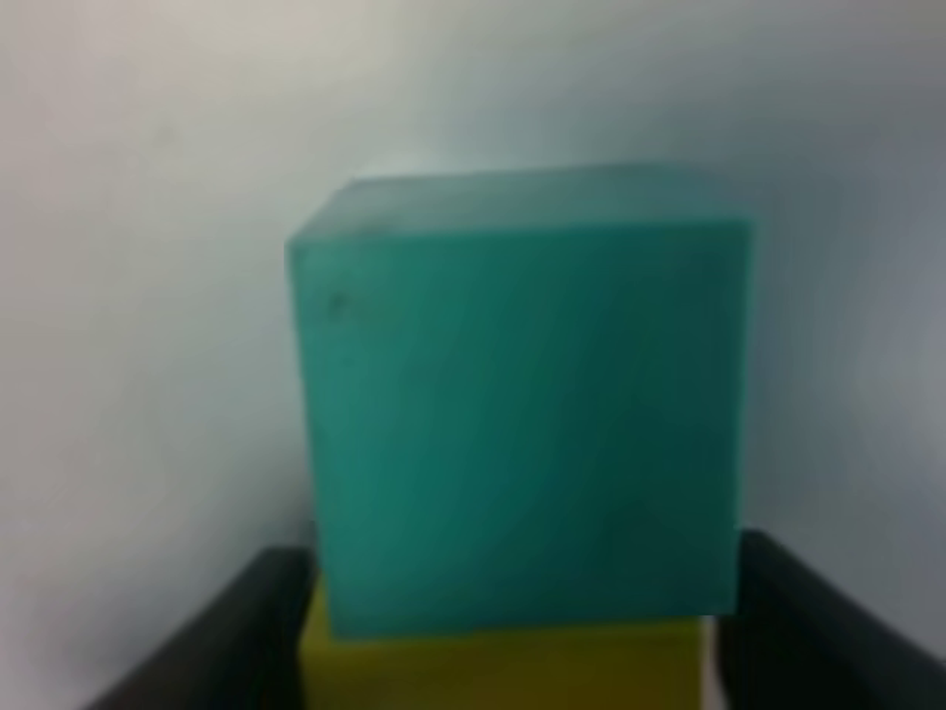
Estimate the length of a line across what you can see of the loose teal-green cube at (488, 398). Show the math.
True size ≈ 4.3 cm
Edge pixels: (307, 410), (742, 382)
Apparent size = √((742 − 307)² + (410 − 382)²) = 436 px
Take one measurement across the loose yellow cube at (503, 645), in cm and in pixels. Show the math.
True size ≈ 4.4 cm
Edge pixels: (300, 645), (704, 645)
Apparent size = 704 − 300 = 404 px
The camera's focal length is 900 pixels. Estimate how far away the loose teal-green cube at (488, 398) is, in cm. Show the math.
Depth = focal length × true size ÷ apparent size = 900 × 4.3 ÷ 436 = 8.9 cm
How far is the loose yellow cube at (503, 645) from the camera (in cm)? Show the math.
Depth = focal length × true size ÷ apparent size = 900 × 4.4 ÷ 404 = 9.8 cm
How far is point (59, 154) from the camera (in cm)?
12.0
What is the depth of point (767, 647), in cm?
9.9
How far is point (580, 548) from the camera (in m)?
0.095
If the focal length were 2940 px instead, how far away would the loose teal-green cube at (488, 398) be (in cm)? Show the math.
Depth = focal length × true size ÷ apparent size = 2940 × 4.3 ÷ 436 = 29.0 cm
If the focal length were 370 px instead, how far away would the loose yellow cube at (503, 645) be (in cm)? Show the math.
Depth = focal length × true size ÷ apparent size = 370 × 4.4 ÷ 404 = 4.0 cm
